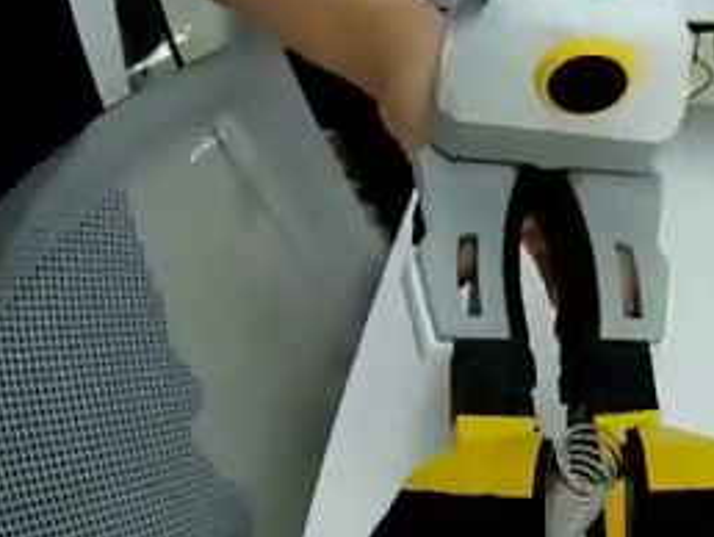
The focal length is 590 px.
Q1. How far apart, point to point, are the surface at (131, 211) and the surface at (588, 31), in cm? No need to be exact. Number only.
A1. 22

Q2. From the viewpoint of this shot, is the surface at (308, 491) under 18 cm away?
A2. No

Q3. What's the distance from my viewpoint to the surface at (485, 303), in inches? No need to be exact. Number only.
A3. 6

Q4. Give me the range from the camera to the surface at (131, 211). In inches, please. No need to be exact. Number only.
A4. 11

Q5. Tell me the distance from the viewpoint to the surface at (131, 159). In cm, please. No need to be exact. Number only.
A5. 27

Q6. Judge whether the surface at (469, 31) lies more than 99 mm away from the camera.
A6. Yes

